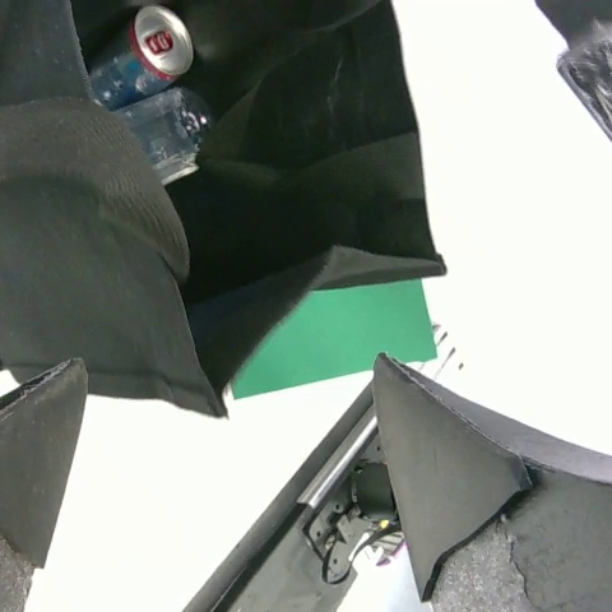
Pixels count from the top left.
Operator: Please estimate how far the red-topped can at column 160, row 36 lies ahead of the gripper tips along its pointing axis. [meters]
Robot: Looks like 0.310 m.
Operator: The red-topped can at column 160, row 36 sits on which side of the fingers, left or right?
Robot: Left, no doubt.
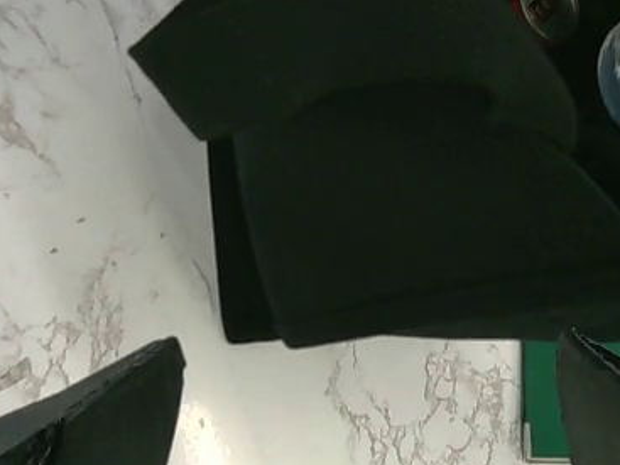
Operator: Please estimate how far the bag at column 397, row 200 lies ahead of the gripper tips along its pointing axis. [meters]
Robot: Looks like 0.100 m.
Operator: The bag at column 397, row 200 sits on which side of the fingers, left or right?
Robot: Right, no doubt.
